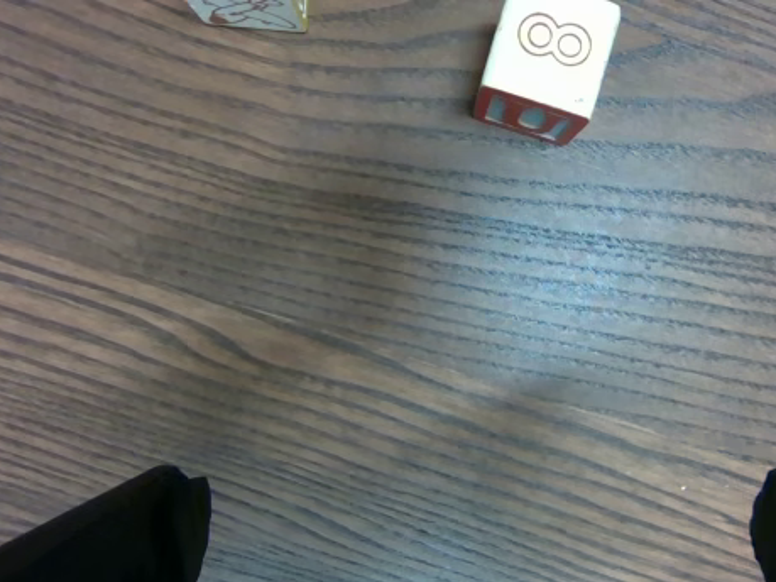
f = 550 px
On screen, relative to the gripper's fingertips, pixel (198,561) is lower.
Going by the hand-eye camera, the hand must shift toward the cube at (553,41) up.
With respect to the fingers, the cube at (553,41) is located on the right.
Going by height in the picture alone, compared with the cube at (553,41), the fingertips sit lower.
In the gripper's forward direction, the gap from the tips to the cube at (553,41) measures 3 in.
